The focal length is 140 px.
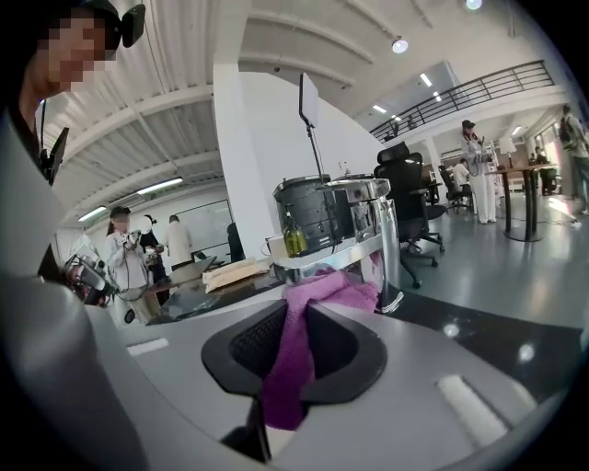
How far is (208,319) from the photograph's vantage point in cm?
6.5

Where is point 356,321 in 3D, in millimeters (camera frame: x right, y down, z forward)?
(34, 51, 67)

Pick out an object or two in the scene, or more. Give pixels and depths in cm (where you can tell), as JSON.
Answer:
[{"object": "cloth", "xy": [346, 287]}, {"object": "faucet", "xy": [387, 243], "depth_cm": 14.2}]

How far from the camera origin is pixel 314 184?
1241 millimetres

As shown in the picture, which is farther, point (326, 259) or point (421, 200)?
point (421, 200)

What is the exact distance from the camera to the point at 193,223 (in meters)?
2.60

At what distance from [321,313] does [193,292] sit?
17.86 inches

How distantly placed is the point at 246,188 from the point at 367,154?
2.61 meters

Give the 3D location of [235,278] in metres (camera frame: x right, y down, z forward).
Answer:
(-0.185, 0.145, 0.392)

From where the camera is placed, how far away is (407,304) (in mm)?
155

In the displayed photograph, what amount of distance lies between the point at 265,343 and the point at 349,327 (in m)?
0.06

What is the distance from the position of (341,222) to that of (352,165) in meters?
1.26

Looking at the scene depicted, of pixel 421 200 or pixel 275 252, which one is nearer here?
pixel 275 252

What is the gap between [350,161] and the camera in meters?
2.04

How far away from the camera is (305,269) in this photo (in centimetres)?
10.7

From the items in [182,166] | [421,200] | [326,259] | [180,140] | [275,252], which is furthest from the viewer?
[182,166]

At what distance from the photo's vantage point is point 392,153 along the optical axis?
107.8 centimetres

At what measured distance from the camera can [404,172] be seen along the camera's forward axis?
1003 millimetres
